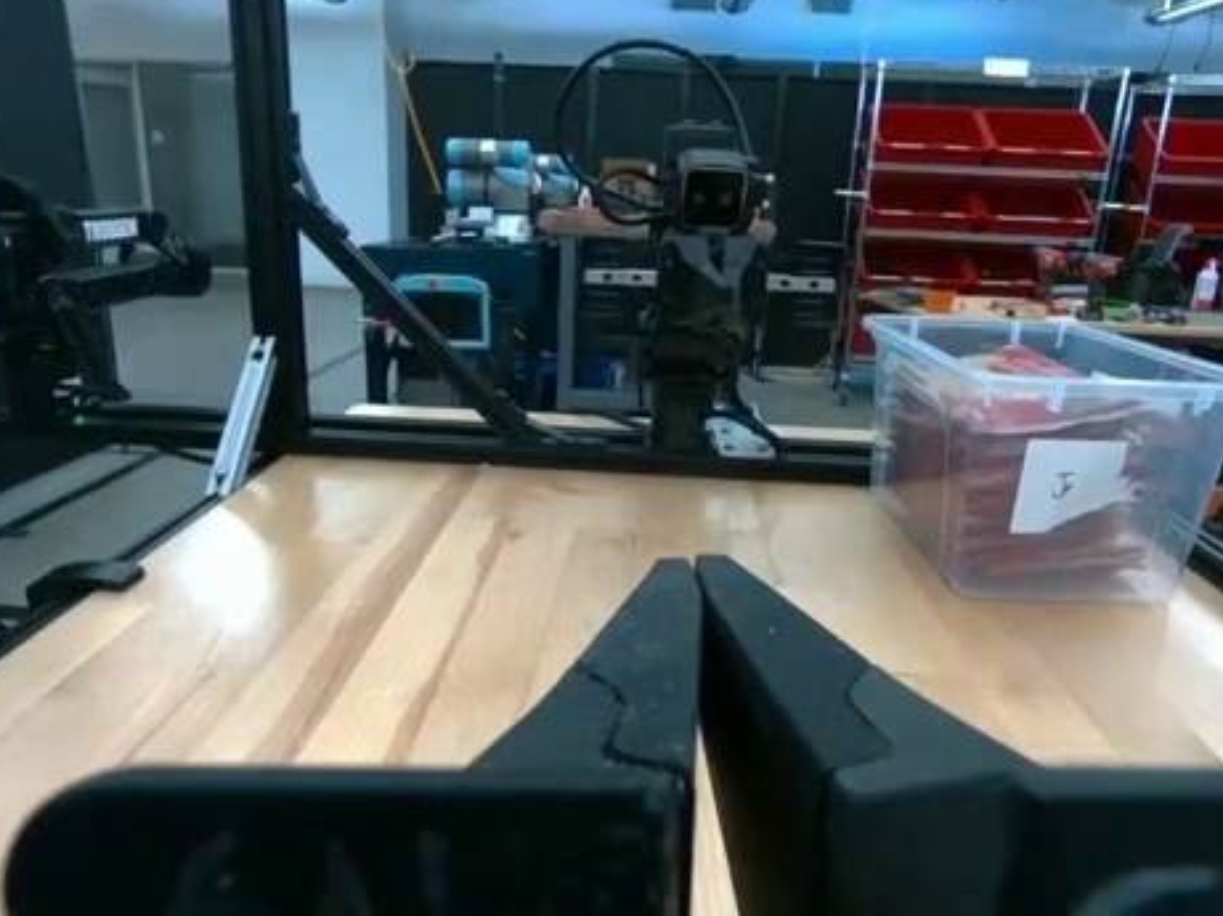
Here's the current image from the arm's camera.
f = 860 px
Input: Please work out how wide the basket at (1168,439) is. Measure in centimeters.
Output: Just about 23.7 centimeters.
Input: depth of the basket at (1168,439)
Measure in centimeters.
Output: Approximately 50.0 centimeters.
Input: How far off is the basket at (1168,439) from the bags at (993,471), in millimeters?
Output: That's roughly 99 millimeters.
